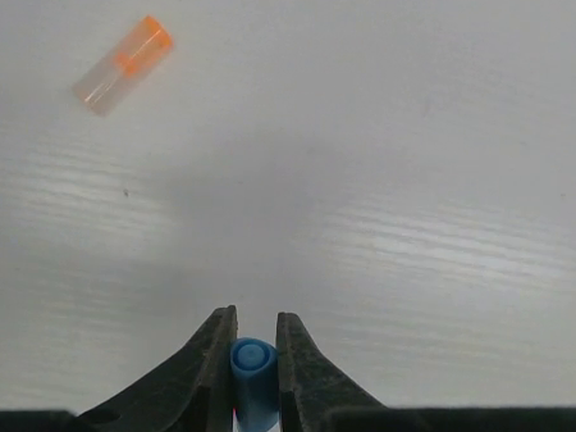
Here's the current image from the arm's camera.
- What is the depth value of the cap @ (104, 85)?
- It's about 18.3 centimeters away.
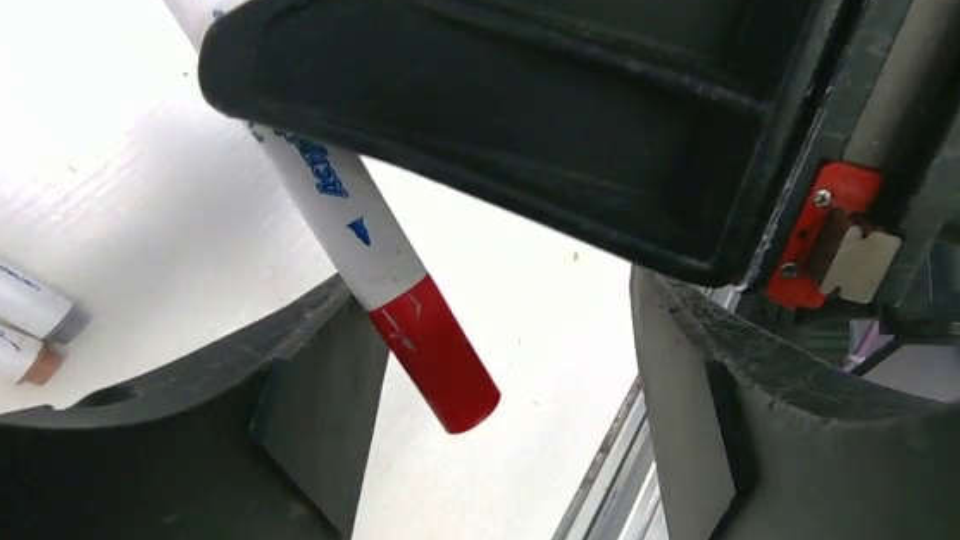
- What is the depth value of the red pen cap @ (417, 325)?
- It's about 11.9 centimeters away.
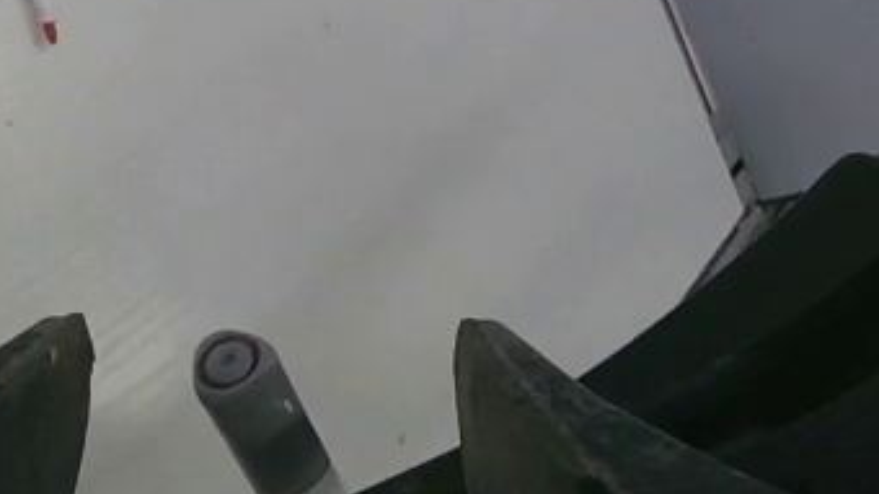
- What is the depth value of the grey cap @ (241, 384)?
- It's about 14.7 centimeters away.
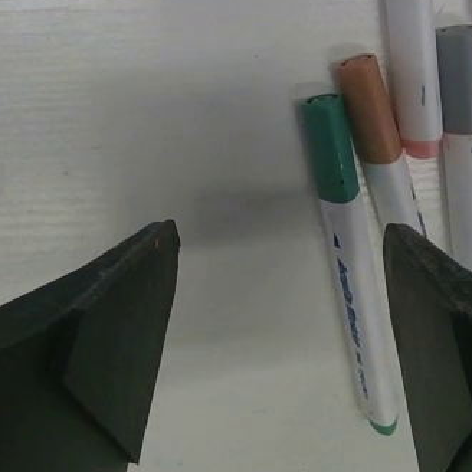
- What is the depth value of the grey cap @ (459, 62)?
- It's about 15.8 centimeters away.
